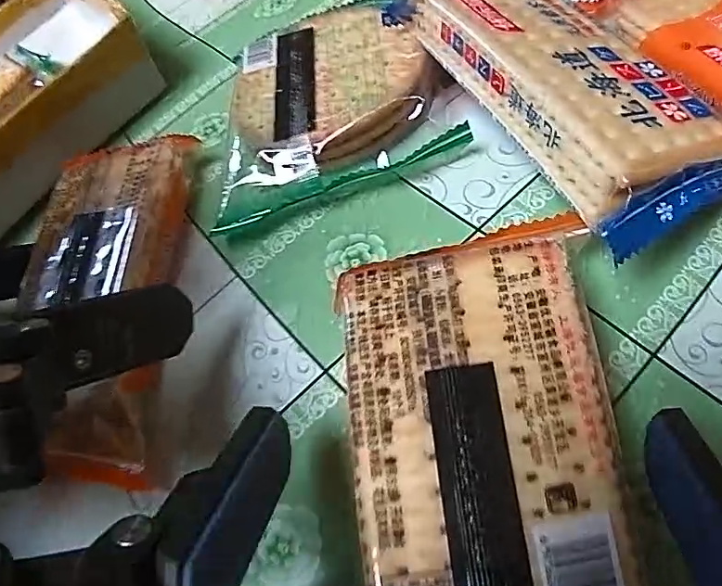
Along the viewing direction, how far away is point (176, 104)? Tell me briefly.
9.1in from the camera.
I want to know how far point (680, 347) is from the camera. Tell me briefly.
It's roughly 4.8in from the lens.
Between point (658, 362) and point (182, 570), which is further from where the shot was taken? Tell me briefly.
That's point (658, 362).
